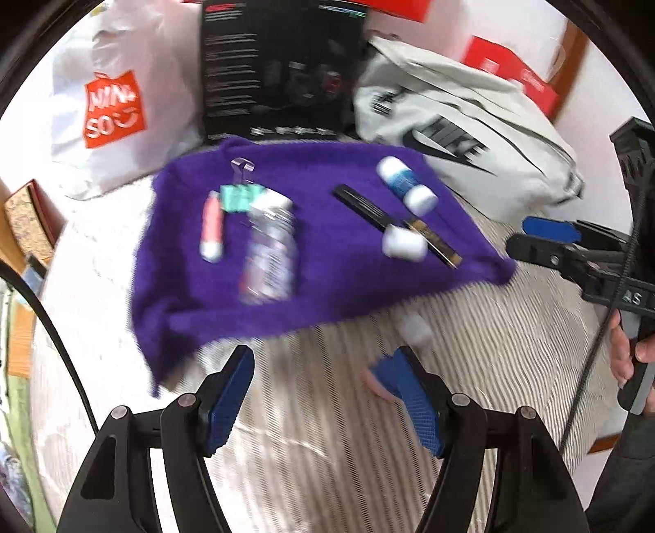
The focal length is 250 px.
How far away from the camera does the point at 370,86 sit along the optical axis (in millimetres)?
291

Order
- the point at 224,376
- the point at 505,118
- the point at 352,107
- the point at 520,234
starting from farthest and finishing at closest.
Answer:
the point at 352,107 > the point at 505,118 > the point at 520,234 > the point at 224,376

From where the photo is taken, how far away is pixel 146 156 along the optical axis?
234 millimetres

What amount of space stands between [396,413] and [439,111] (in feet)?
1.22

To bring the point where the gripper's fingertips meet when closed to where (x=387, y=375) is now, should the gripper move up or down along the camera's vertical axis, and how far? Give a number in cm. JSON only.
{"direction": "down", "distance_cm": 2.5}

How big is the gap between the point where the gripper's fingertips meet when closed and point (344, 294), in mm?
56

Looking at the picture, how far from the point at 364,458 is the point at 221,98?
427mm

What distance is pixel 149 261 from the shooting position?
0.16 metres

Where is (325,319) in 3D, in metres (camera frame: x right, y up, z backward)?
(0.001, -0.027, -0.194)

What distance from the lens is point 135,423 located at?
0.06 meters

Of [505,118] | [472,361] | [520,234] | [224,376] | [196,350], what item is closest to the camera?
[224,376]

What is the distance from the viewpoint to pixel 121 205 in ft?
0.78

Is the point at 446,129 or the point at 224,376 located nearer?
the point at 224,376

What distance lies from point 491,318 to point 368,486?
209 millimetres

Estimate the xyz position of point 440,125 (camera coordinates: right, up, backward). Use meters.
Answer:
(0.163, 0.221, -0.271)

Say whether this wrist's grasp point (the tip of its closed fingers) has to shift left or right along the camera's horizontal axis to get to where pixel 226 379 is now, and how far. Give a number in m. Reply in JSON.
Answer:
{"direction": "left", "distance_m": 0.036}

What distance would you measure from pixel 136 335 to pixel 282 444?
12.2 centimetres

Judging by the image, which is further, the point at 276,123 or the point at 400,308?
the point at 276,123

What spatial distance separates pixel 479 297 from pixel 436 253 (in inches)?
2.83

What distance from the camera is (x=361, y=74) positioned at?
10.73 inches

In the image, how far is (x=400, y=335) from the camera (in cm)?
20.6

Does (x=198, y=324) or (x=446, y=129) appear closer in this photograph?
(x=198, y=324)

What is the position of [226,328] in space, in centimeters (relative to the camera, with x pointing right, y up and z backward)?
(-6.8, -3.1, -16.6)

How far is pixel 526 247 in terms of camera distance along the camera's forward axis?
0.404ft

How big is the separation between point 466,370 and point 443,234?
0.16 m

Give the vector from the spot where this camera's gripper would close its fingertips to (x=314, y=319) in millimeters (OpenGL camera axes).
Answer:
(-7, 9, -58)

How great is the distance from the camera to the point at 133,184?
0.843 feet
